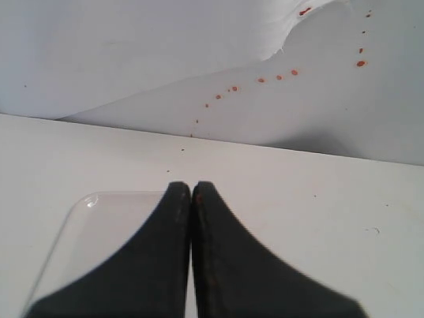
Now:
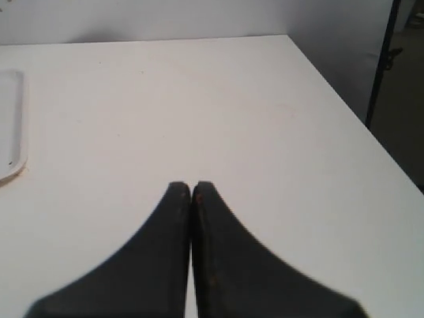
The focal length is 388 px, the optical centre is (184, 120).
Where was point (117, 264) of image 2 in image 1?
on the gripper
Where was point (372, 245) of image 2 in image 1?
out of view
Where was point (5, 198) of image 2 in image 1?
out of view
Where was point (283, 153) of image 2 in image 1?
out of view
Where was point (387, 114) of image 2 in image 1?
out of view
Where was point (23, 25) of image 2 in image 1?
[226, 123]
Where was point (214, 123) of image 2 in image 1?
out of view
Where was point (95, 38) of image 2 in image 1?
[306, 146]
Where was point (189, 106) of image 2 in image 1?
out of view
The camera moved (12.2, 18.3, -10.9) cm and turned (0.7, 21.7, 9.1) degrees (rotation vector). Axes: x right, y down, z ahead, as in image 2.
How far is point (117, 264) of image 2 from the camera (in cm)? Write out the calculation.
Match in image 1: it moves with the camera, so can't triangulate
Depth ≈ 7.1 cm
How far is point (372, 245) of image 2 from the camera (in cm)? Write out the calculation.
Match in image 1: out of view, so can't triangulate
Depth ≈ 33.7 cm
